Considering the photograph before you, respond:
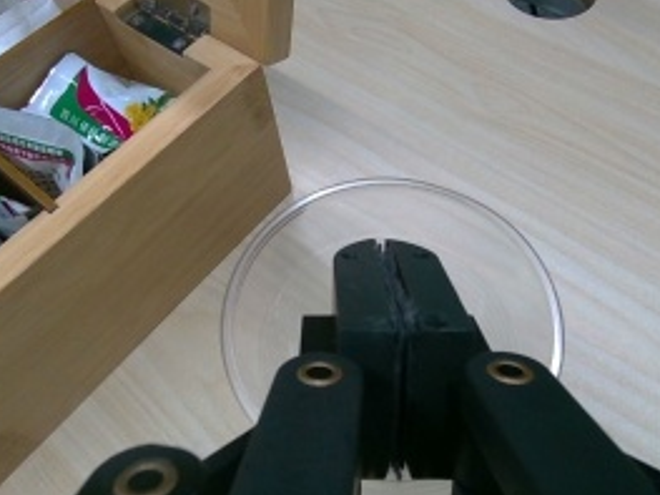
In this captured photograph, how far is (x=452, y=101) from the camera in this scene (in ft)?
0.878

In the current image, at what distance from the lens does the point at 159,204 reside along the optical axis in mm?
182

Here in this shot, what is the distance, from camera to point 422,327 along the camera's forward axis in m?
0.079

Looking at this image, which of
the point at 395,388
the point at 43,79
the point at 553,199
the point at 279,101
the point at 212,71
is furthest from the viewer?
the point at 279,101

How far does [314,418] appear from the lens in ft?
0.203

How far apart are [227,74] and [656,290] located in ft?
0.588

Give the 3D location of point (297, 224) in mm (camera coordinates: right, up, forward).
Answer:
(-14, 10, 240)

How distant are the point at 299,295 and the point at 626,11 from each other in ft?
0.769

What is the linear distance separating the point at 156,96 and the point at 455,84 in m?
0.148

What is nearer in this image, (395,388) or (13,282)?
(395,388)

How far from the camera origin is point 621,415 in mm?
187

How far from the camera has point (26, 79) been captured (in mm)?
203

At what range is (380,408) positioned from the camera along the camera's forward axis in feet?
0.261

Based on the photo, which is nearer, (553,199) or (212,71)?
(212,71)

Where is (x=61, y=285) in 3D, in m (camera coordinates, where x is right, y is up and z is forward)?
(-0.082, -0.011, 0.166)

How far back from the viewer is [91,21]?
21.2cm

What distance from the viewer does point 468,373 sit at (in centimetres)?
7.1

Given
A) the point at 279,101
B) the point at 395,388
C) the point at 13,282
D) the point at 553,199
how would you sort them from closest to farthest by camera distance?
1. the point at 395,388
2. the point at 13,282
3. the point at 553,199
4. the point at 279,101

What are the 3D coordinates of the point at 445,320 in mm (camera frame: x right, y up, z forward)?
(17, -11, 81)

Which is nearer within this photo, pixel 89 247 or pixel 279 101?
pixel 89 247

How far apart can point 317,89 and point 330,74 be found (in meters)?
0.012

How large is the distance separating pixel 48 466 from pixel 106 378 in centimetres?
3.6

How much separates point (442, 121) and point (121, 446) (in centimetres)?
19.7
